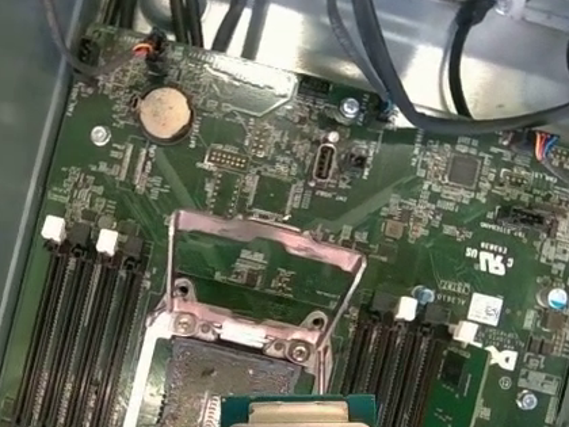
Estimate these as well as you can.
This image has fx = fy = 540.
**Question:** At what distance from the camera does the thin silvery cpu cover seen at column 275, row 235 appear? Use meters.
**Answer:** The camera is separated from the thin silvery cpu cover seen at column 275, row 235 by 0.162 m.

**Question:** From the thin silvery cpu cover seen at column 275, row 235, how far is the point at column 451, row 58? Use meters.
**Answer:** The distance of the thin silvery cpu cover seen at column 275, row 235 from the point at column 451, row 58 is about 0.125 m.

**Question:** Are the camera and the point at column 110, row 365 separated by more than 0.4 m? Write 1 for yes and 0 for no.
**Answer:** 0

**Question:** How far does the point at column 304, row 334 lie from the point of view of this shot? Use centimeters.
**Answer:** In this image, the depth of the point at column 304, row 334 is roughly 20.1 cm.

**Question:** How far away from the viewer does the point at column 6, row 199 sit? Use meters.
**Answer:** The point at column 6, row 199 sits 0.189 m from the camera.

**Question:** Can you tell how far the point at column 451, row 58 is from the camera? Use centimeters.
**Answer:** Looking through the camera, the point at column 451, row 58 is about 23.4 cm away.

